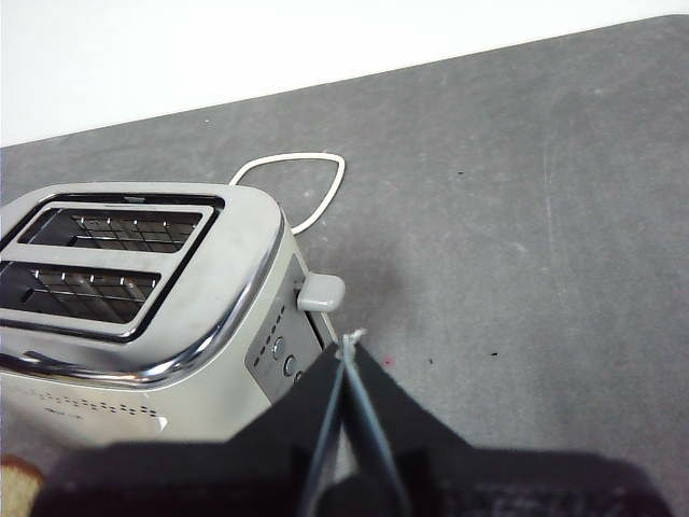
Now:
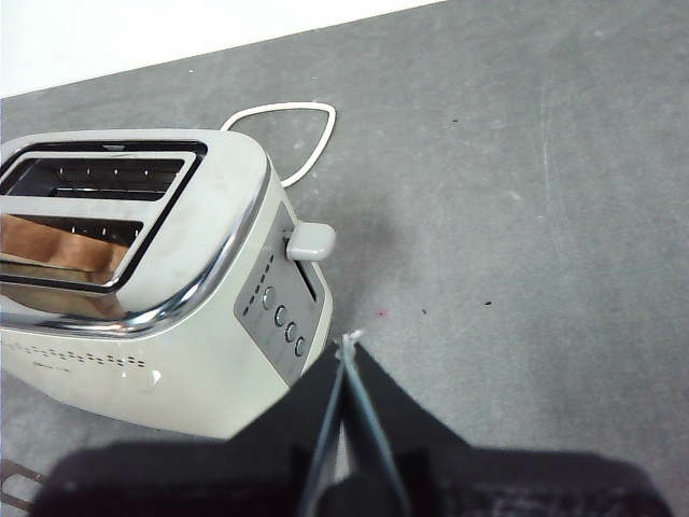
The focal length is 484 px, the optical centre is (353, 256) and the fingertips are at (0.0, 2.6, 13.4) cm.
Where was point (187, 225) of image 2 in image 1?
[204, 277]
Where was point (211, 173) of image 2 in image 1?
[228, 227]
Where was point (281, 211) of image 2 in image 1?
[293, 263]
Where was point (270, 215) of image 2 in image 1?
[283, 268]
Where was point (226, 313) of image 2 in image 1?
[238, 364]
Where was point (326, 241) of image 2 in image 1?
[336, 293]
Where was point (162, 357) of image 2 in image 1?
[174, 407]
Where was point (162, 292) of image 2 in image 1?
[177, 343]
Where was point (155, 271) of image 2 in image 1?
[172, 323]
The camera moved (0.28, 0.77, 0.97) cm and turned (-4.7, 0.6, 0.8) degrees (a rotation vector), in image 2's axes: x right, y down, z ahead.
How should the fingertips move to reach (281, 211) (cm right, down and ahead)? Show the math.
Same point in image 1: (293, 263)
Lens distortion: small
Corrected for the turn = (293, 263) rotated by (4.7, -0.6, -0.8) degrees = (288, 224)
Parallax in y = 224 - 211 = 13 px
Pixels from centre = 224 - 256 = -32 px
Depth = (focal length * move down - pixels from centre * move ahead) / parallax = (484 * 0.77 - (-32) * 0.97) / 13 = (372.68 - (-31.04)) / 13 = 403.72 / 13 = 31.1 cm
Right of the camera = (x - centre x) * depth / focal length = (281 - 353) * 31.1 / 484 = -4.6 cm
Down from the camera = (y - centre y) * depth / focal length = (211 - 256) * 31.1 / 484 = -2.9 cm
Offset = (right, down, depth) - fingertips = (-4.6, -2.9, 31.1) - (0.0, 2.6, 13.4) = (-4.6, -5.5, 17.7) cm
Would closing now pinch that exact spot? no
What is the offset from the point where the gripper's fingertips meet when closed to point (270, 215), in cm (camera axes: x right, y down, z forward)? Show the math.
Same point in image 1: (283, 268)
Lens distortion: small
Corrected for the turn = (283, 268) rotated by (4.7, -0.6, -0.8) degrees = (278, 229)
Parallax in y = 229 - 215 = 14 px
Pixels from centre = 229 - 256 = -27 px
Depth = (focal length * move down - pixels from centre * move ahead) / parallax = (484 * 0.77 - (-27) * 0.97) / 14 = (372.68 - (-26.19)) / 14 = 398.87 / 14 = 28.5 cm
Right of the camera = (x - centre x) * depth / focal length = (270 - 353) * 28.5 / 484 = -4.9 cm
Down from the camera = (y - centre y) * depth / focal length = (215 - 256) * 28.5 / 484 = -2.4 cm
Offset = (right, down, depth) - fingertips = (-4.9, -2.4, 28.5) - (0.0, 2.6, 13.4) = (-4.9, -5.0, 15.1) cm
Would closing now pinch that exact spot? no
